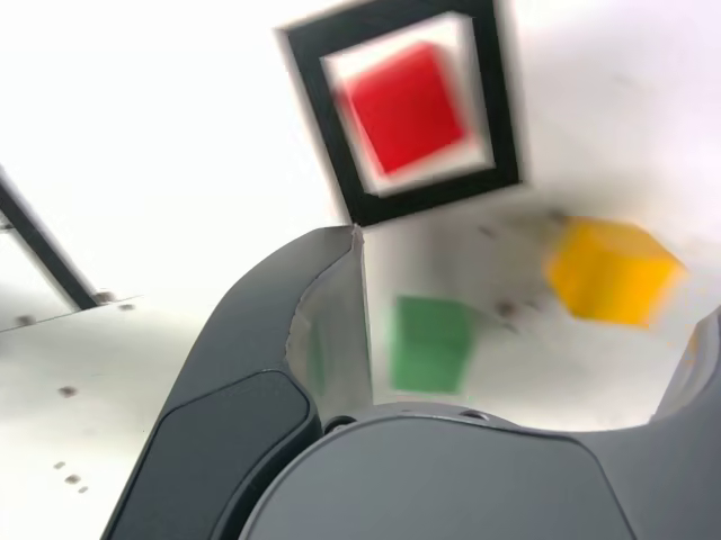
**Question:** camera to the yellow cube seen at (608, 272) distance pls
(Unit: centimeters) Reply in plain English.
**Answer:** The yellow cube seen at (608, 272) is at a depth of 20.5 centimeters.

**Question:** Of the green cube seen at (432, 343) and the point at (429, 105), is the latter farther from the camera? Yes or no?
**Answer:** No.

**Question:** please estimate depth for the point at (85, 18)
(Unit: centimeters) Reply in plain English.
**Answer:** The point at (85, 18) has a depth from the camera of 19.5 centimeters.

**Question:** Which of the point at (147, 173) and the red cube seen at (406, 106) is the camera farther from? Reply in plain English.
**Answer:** When the point at (147, 173) and the red cube seen at (406, 106) are compared by camera distance, the farther is the point at (147, 173).

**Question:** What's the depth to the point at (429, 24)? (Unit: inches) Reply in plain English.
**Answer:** The point at (429, 24) appears at a camera distance of 7.5 inches.

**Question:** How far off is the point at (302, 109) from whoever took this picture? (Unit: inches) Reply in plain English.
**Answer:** The point at (302, 109) is at a depth of 8.4 inches.

